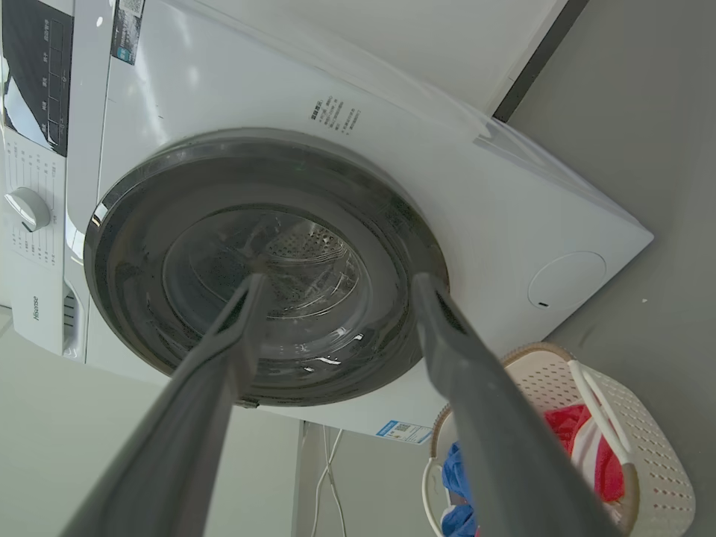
Operator: distance from camera to the door at (x=129, y=247) in cm? Return JSON.
Robot: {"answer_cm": 43.4}
Operator: distance from camera to the point at (x=641, y=464) in cm? Return JSON.
Robot: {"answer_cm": 36.0}
Operator: distance from camera to the point at (x=546, y=378) in cm? Return JSON.
Robot: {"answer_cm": 54.7}
Operator: distance from camera to the point at (x=95, y=139) in cm? Return JSON.
Robot: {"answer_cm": 38.6}
Operator: distance from camera to the point at (x=124, y=291) in cm? Return JSON.
Robot: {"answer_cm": 47.9}
Operator: distance from camera to the point at (x=688, y=427) in cm? Return JSON.
Robot: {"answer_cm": 45.0}
Operator: Quick one: depth of the point at (x=32, y=511) in cm? Return JSON.
Robot: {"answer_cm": 93.6}
